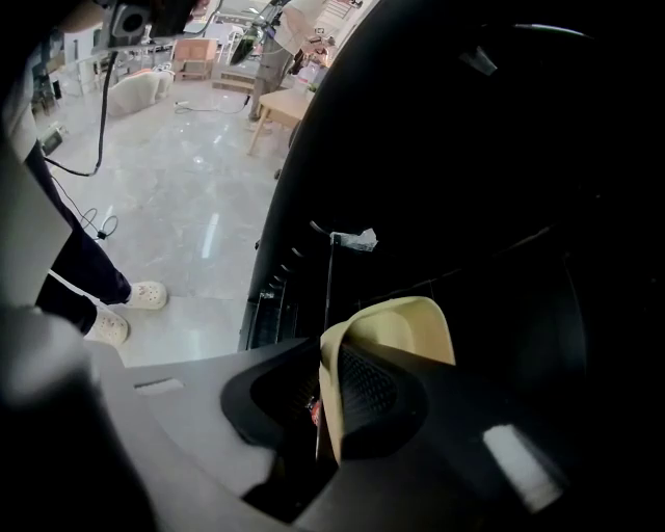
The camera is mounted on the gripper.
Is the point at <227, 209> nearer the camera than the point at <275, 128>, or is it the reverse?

Between the point at <227, 209> and the point at <275, 128>, the one more in the foreground is the point at <227, 209>.

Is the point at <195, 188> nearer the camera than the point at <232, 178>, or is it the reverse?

Between the point at <195, 188> and the point at <232, 178>, the one more in the foreground is the point at <195, 188>.

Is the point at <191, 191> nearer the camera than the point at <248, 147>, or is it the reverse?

Between the point at <191, 191> and the point at <248, 147>, the one more in the foreground is the point at <191, 191>.

